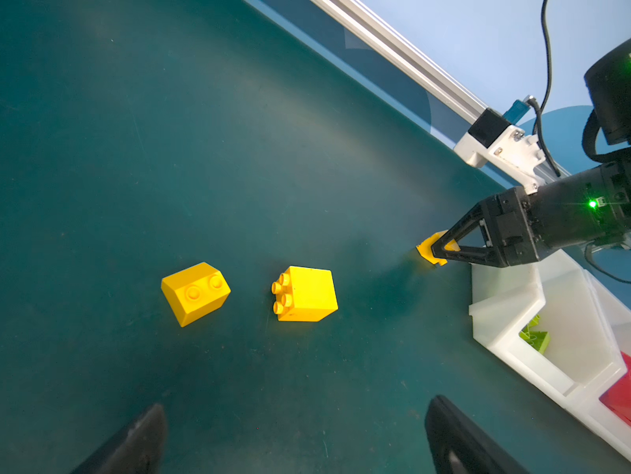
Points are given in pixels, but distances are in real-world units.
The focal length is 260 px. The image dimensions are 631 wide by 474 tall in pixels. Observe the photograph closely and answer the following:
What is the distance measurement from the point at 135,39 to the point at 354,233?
0.296 meters

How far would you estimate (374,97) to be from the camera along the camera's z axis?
1.679 ft

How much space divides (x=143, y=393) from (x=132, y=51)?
297 mm

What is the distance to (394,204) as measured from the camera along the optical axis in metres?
0.373

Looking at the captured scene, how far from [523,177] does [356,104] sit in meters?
0.267

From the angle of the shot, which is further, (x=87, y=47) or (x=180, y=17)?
(x=180, y=17)

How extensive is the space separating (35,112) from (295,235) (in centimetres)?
21.7

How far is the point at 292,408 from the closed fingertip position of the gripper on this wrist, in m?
0.104

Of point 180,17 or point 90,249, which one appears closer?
point 90,249

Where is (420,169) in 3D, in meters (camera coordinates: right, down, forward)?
(0.169, -0.100, 0.464)

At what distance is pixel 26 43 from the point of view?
0.683ft

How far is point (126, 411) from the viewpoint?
0.429 feet

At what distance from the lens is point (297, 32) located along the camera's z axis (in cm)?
46.8

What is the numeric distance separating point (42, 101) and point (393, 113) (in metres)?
0.489

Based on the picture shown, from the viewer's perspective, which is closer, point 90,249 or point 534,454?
point 90,249

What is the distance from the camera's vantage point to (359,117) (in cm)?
44.3

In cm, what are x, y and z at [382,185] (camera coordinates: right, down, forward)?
(8.9, -6.4, 38.0)

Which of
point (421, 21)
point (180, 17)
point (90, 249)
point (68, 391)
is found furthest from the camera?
point (421, 21)

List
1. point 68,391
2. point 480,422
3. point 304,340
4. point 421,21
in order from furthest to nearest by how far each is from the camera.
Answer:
point 421,21
point 480,422
point 304,340
point 68,391

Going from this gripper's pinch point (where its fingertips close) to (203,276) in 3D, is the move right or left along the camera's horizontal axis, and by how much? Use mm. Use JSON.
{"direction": "left", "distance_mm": 63}

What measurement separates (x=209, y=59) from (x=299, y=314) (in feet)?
0.982

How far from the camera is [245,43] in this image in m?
0.376

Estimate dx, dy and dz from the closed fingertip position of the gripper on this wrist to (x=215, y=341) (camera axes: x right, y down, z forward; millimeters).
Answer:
(-60, 9, 83)

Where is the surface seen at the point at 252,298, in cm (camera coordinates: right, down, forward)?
(-5.0, 4.6, 20.2)

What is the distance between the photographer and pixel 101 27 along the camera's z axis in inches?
10.14

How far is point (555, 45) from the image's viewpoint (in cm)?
48.7

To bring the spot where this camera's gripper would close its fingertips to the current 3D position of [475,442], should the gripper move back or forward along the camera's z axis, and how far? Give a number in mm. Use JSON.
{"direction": "back", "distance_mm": 18}
